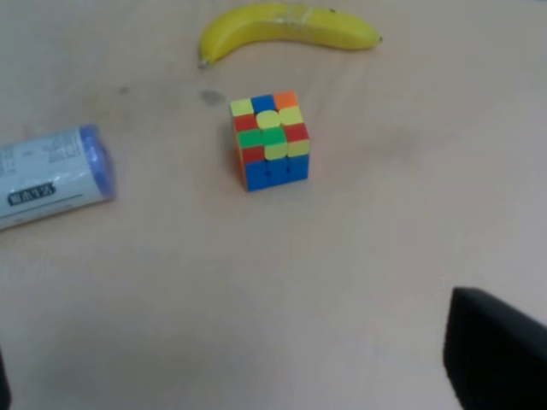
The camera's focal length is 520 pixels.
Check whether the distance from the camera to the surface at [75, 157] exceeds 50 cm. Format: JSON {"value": false}
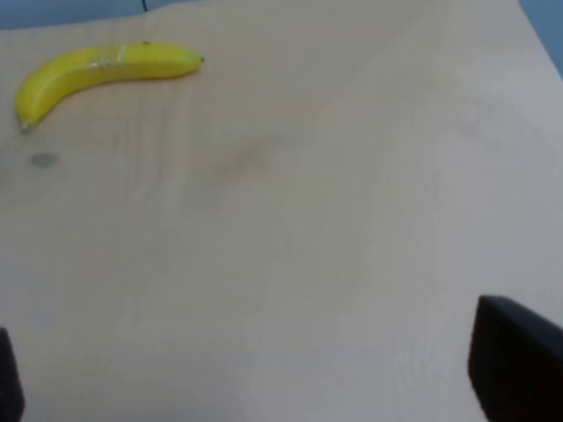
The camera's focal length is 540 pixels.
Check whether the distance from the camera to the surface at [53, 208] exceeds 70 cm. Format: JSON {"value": false}
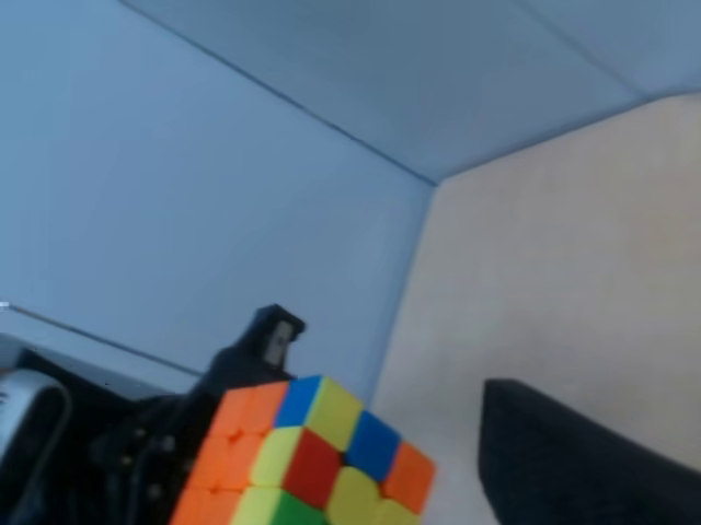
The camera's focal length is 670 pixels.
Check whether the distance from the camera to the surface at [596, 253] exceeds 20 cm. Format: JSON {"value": true}
